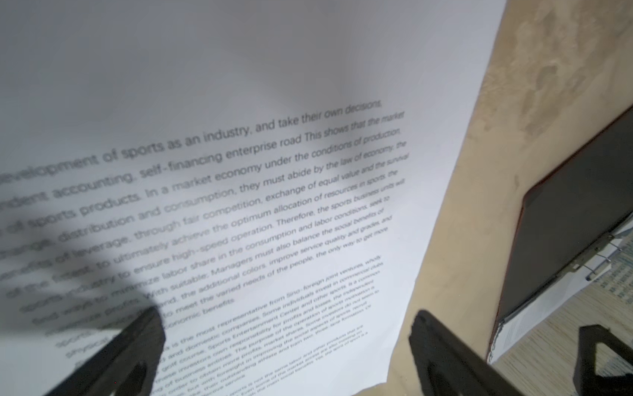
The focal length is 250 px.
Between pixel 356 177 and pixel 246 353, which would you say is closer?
pixel 356 177

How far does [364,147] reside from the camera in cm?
9.7

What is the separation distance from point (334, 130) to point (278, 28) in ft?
0.113

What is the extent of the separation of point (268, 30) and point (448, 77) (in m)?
0.075

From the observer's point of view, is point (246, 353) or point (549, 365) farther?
point (549, 365)

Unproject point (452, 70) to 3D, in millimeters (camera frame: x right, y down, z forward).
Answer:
(52, -46, 99)

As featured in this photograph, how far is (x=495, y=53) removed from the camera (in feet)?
0.352

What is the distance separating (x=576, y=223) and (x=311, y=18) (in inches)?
14.89

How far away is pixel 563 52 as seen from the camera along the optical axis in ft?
0.430

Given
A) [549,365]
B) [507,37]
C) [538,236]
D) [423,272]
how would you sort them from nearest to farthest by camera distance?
[507,37]
[423,272]
[538,236]
[549,365]

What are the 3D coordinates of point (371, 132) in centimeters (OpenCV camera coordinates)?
(2.0, -2.3, 9.5)

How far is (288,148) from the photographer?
8.1cm

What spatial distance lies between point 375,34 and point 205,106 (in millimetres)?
55

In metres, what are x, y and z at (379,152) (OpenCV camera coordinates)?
(0.025, -0.018, 0.102)

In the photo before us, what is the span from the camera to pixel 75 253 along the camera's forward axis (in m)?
0.064

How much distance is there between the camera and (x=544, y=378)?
667mm

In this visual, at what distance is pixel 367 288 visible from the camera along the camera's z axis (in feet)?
0.507

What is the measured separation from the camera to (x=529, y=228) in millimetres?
238

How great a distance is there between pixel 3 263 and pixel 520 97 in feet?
0.674

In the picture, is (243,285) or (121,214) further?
(243,285)

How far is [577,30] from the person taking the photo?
128 millimetres

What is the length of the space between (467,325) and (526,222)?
0.149 metres

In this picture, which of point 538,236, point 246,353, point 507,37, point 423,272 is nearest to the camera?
point 507,37
